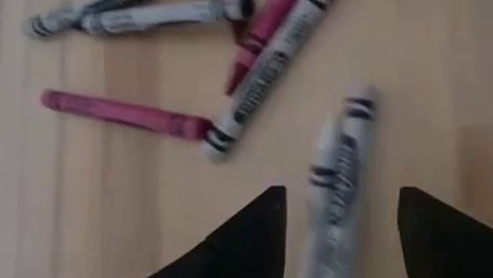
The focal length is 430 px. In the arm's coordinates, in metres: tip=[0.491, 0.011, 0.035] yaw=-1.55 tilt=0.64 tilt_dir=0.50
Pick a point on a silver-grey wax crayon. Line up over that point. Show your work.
Silver-grey wax crayon: pixel (331, 210)
Going straight down, the gripper lands at: (370, 211)
Error right in the image ~ -0.011 m
Error up in the image ~ 0.000 m
Image right, in the arm's axes = (cos(yaw), sin(yaw)) = (cos(-1.55), sin(-1.55)) = (0.021, -1.000)
Image up, in the arm's axes = (-sin(yaw), cos(yaw)) = (1.000, 0.021)
Move = error right * image right + error up * image up = -0.011 * (0.021, -1.000) + 0.000 * (1.000, 0.021) = (0.000, 0.011) m
New position = tip + move = (0.491, 0.011) + (0.000, 0.011) = (0.491, 0.022) m
Length of the move = sqrt(0.000**2 + 0.011**2) = 0.011 m
Lined up before moving (within 0.02 m)? 0.011 < 0.02, so yes
